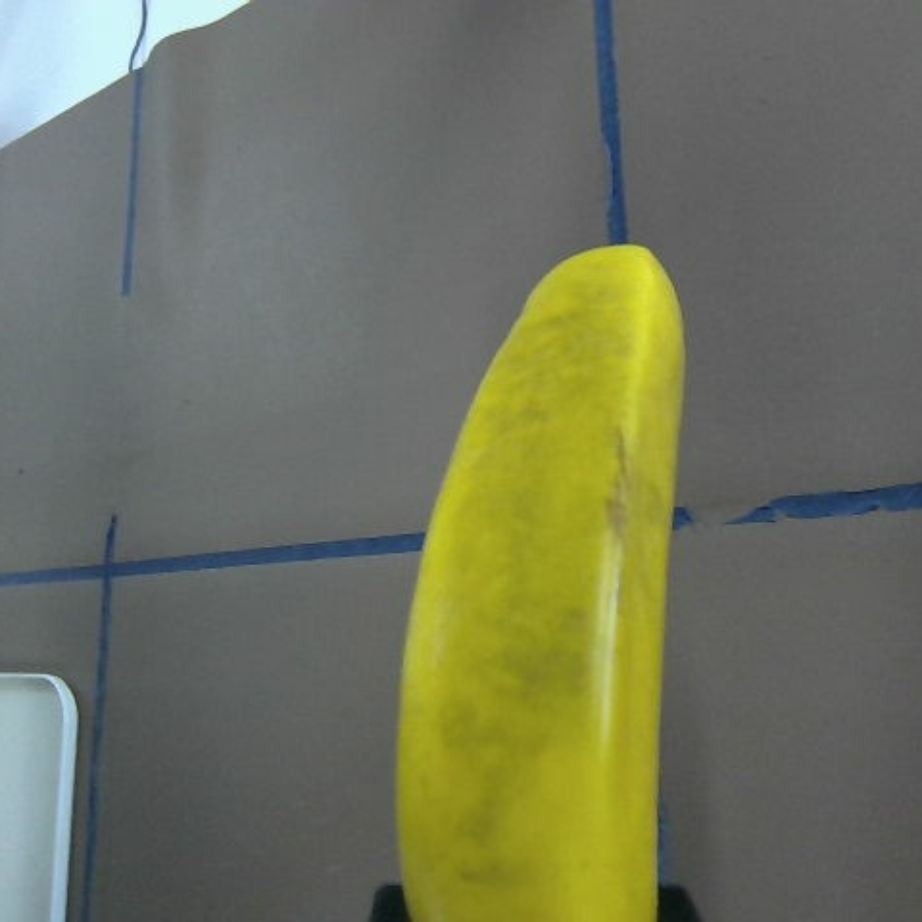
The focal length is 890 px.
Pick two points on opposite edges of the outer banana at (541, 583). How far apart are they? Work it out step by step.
True size ≈ 3.8 cm
Endpoints: (419, 578), (664, 590)
Apparent size = √((664 - 419)² + (590 - 578)²) = 245 px
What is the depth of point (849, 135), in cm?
38.0
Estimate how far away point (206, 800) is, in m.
0.534
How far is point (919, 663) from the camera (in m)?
0.333
